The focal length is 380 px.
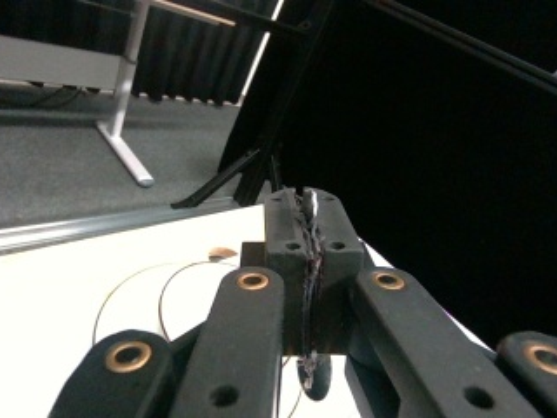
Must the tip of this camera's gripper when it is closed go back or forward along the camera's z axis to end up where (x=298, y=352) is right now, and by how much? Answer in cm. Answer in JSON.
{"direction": "back", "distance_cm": 2.7}

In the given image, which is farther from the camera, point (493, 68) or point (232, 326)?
point (493, 68)

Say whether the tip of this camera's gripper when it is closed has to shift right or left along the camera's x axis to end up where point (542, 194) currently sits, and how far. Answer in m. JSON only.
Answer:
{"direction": "right", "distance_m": 0.708}

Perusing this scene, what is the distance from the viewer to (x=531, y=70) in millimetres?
1034

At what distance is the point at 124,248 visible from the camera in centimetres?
43.5

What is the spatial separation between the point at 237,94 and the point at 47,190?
5.601 ft

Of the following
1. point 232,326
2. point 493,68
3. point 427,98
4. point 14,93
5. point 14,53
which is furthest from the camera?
point 14,93

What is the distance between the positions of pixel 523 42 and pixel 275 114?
0.83 metres

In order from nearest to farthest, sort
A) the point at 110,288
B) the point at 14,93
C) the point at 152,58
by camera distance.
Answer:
the point at 110,288
the point at 14,93
the point at 152,58

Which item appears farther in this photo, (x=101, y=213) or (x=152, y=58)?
(x=152, y=58)

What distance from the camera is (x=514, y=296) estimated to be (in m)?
1.12

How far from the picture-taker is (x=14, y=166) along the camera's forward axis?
1.38m

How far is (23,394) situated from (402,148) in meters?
1.23

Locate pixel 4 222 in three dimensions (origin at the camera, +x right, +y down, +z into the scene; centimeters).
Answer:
(-87.7, 4.2, 116.4)

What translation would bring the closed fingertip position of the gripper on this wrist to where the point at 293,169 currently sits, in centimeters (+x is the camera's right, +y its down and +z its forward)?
(5.6, -17.2, 148.2)

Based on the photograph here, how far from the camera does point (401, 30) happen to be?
4.056ft

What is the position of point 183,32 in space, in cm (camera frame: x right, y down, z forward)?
(-55.2, -102.6, 216.6)

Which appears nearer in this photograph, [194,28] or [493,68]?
[493,68]

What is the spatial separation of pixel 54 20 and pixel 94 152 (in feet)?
1.97

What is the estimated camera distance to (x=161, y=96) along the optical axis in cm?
235.4

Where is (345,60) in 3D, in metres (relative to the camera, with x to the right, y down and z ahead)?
(0.240, -0.536, 1.370)

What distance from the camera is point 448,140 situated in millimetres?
1186

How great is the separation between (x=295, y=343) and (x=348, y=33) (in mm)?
1440

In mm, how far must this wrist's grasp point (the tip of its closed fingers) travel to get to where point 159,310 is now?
201

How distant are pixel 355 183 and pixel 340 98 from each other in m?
0.32

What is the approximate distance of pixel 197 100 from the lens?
257.9 centimetres

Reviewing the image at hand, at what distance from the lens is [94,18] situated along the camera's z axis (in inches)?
68.46
